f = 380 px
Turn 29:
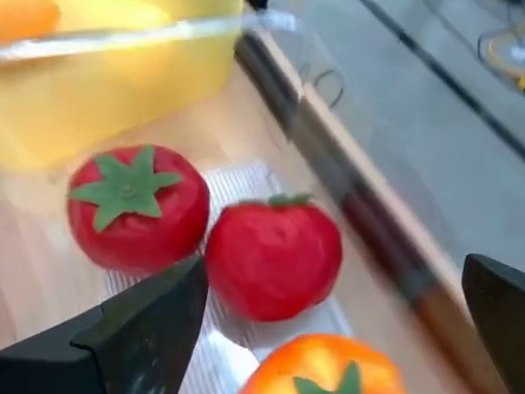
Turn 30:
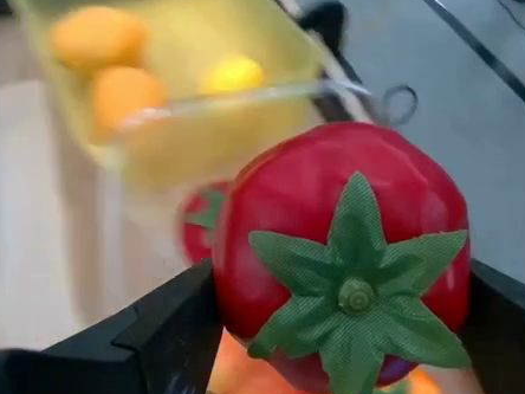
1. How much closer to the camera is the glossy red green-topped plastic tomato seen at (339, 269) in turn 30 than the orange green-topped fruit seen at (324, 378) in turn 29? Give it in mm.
70 mm
